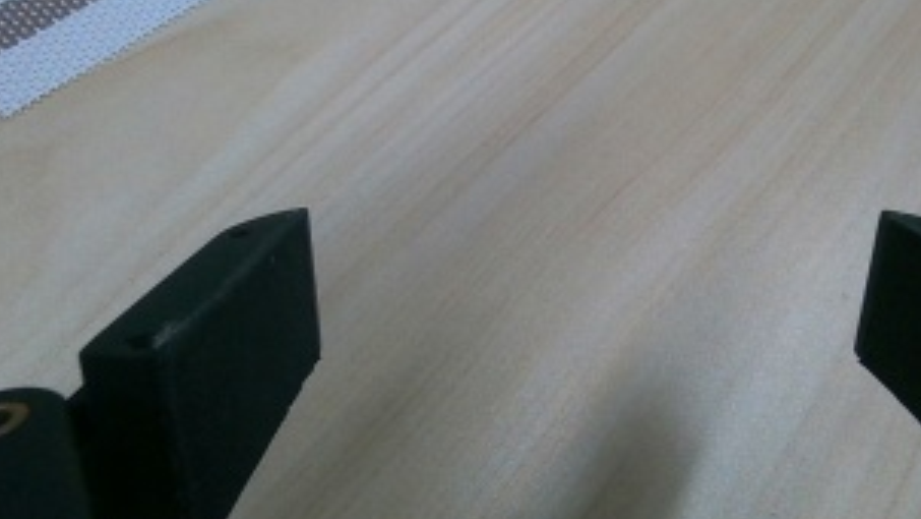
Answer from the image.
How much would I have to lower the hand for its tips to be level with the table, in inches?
~1.0 inches
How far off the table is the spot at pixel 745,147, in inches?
~0.0 inches
